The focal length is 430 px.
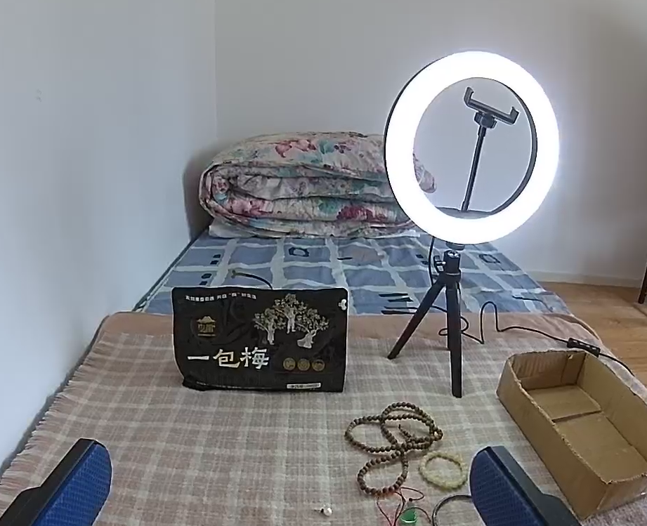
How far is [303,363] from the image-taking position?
1.866 feet

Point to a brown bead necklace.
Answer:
[391,438]

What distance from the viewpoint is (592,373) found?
55.6 centimetres

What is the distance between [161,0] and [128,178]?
1.739 ft

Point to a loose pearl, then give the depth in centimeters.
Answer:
(324, 512), 37.8 centimeters

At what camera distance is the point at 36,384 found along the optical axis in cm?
48.7

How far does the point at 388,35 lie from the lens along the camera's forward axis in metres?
1.62

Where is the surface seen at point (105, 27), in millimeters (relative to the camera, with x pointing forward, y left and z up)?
(652, 391, 460)

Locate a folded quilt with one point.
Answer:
[307, 189]

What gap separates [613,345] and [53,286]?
1.78m

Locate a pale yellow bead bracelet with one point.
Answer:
(444, 470)

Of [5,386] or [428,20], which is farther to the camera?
[428,20]

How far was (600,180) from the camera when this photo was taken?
1839mm

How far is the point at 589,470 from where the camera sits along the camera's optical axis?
1.125 feet

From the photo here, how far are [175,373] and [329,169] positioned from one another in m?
0.87

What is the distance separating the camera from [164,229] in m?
1.11

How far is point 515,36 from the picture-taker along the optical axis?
1615 mm

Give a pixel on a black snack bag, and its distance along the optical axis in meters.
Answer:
[261, 350], 0.571 meters

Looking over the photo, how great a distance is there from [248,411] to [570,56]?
2070mm

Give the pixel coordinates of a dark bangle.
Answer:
(454, 520)

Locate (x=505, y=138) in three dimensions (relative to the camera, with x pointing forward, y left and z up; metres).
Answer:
(1.802, -0.830, 0.584)

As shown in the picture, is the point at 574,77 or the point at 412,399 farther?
the point at 574,77
